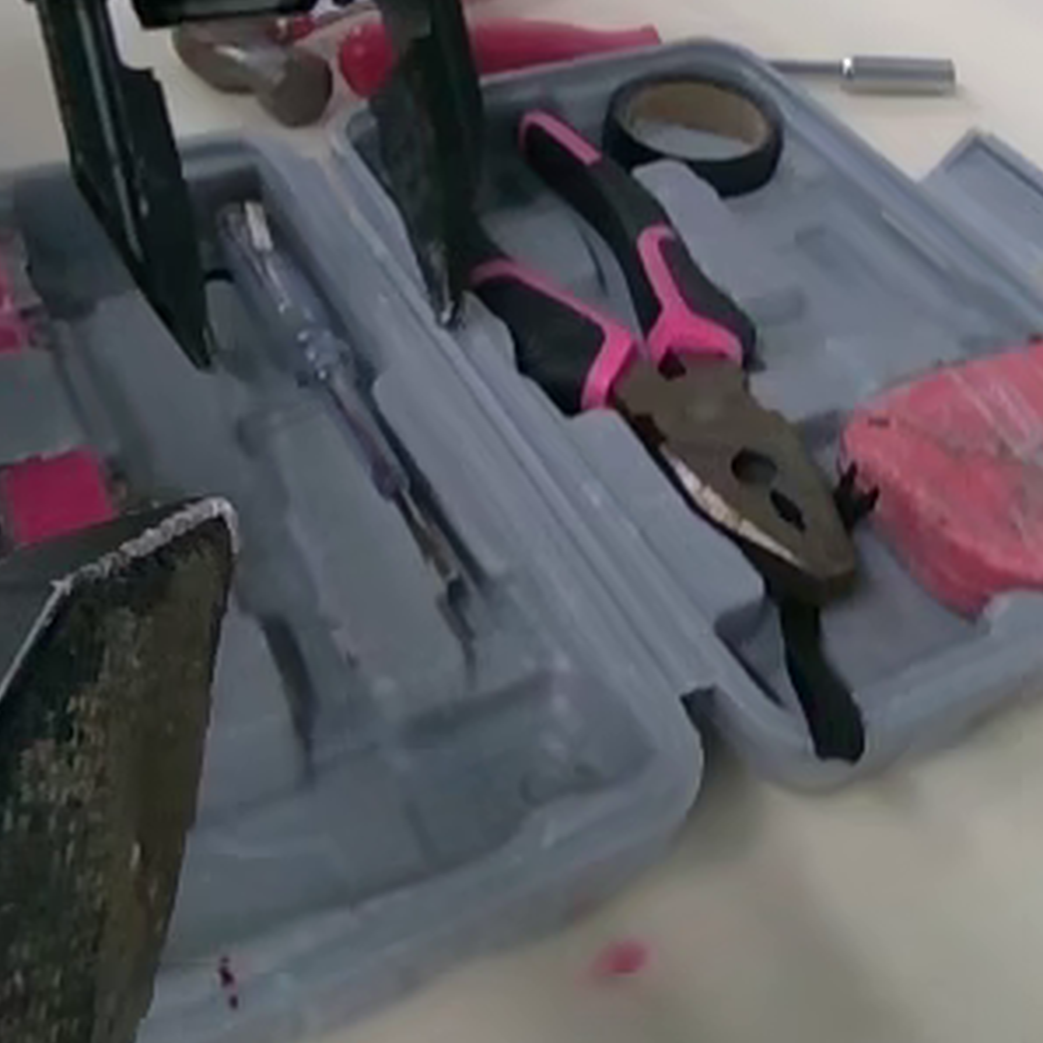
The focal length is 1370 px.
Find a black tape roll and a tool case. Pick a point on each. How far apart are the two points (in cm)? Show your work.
Black tape roll: at (701, 124), depth ≈ 34.2 cm
Tool case: at (428, 782), depth ≈ 21.1 cm
Difference in the image plane ≈ 14.4 cm
Depth difference = 34.2 - 21.1 = 13.1 cm
Total distance = sqrt(difference in the image plane^2 + depth difference^2) = sqrt(14.4^2 + 13.1^2) = 19.5 cm
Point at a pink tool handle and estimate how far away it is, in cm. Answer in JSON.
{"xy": [509, 47], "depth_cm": 35.8}
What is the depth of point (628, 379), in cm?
26.6
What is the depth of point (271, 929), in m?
0.192
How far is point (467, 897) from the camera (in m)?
0.189
